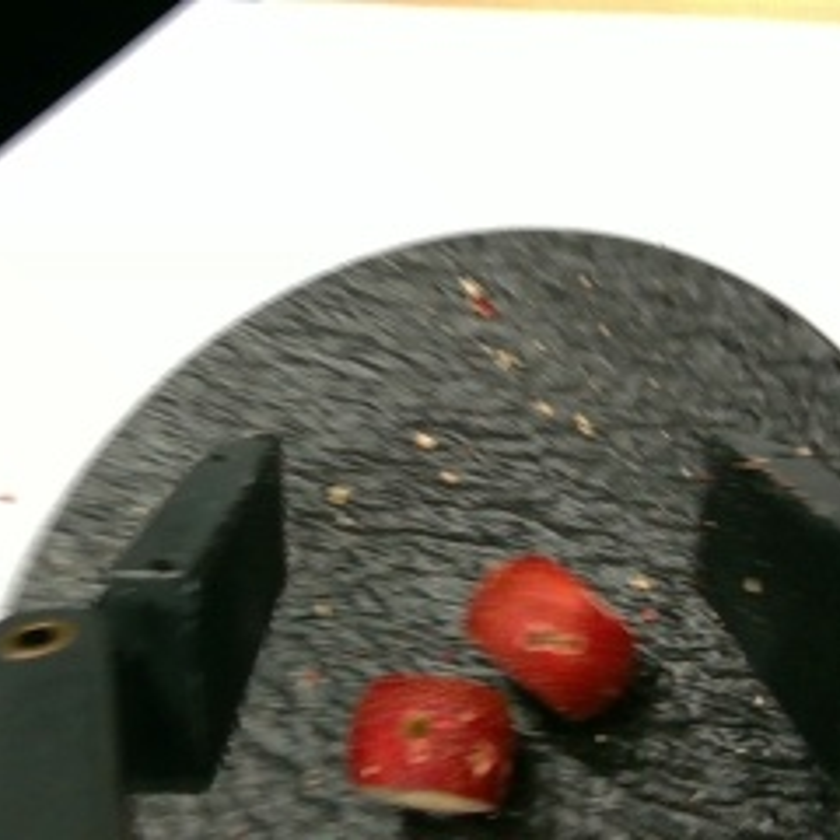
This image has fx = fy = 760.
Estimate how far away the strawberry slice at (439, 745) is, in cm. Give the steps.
Real size ≈ 2.8 cm
Edge pixels: (351, 745), (512, 745)
Apparent size = 512 - 351 = 161 px
Distance from the camera = focal length * real size / apparent size = 760 * 2.8 / 161 = 13.2 cm
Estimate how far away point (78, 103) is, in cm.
44.6
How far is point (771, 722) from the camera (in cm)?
12.9
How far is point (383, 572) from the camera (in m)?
0.18
